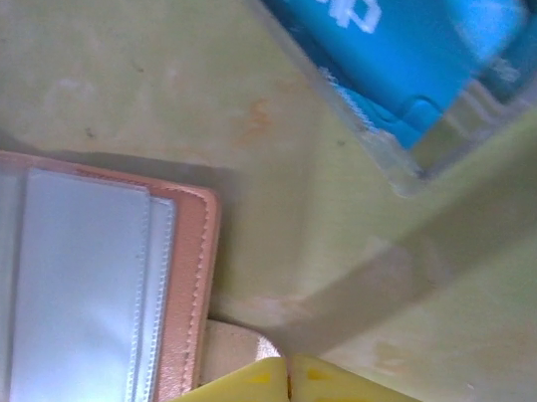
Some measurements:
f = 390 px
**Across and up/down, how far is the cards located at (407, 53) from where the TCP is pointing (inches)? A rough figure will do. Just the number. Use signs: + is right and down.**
[1, -3]

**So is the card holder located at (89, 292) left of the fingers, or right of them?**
left

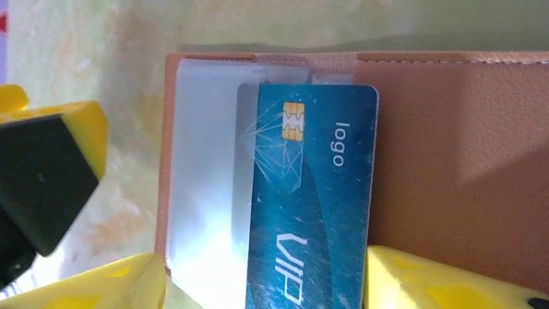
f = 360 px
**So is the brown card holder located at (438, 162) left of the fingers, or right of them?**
right

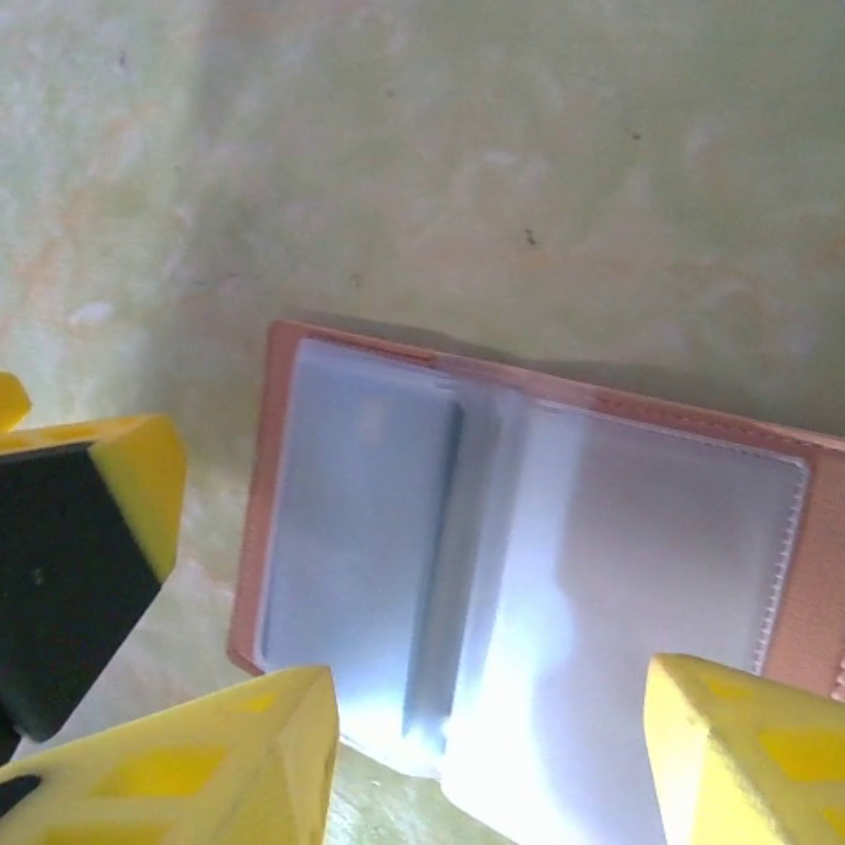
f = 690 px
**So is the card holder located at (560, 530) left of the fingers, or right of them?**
right

